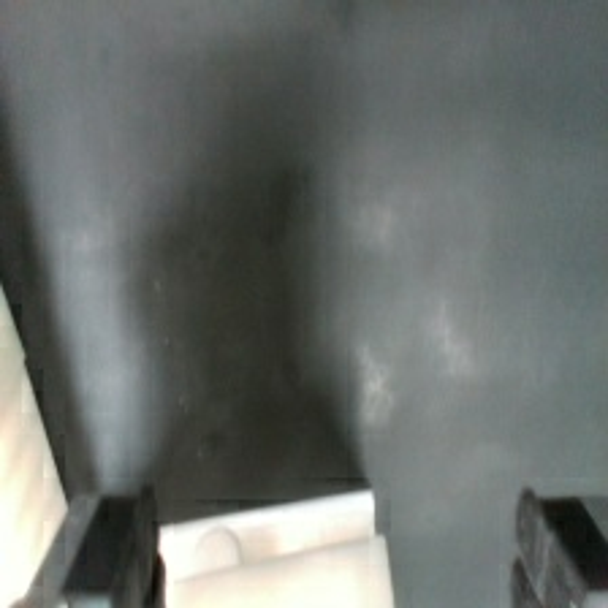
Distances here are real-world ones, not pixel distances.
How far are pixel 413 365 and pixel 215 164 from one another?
79 millimetres

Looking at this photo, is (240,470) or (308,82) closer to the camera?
(308,82)

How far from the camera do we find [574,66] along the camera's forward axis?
0.410 ft

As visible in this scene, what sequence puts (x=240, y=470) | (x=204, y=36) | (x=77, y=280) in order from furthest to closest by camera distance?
(x=240, y=470) → (x=77, y=280) → (x=204, y=36)

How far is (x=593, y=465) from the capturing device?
17.2cm

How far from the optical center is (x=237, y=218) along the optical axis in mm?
136

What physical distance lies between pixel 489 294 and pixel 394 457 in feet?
0.164

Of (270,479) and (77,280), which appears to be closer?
(77,280)

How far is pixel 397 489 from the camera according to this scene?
17.2cm

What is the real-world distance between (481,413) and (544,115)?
0.213 ft

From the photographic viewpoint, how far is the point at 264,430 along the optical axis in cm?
16.1

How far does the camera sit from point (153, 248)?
138 millimetres

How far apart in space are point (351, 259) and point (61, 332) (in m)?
0.099

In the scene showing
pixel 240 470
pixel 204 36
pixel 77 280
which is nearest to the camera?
pixel 204 36

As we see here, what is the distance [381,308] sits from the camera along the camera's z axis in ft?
0.483

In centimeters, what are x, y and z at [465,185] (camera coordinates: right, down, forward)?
(4.9, -2.0, 13.5)

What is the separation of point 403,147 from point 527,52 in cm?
3.8

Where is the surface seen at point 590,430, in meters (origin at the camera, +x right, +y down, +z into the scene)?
(0.109, 0.029, 0.167)

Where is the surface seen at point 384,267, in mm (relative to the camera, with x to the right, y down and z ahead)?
(25, -6, 143)

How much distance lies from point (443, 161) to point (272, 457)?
0.087m

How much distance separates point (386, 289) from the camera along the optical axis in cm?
14.5

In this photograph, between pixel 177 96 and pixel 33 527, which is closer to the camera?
pixel 177 96

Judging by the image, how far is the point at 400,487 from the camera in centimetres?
17.2
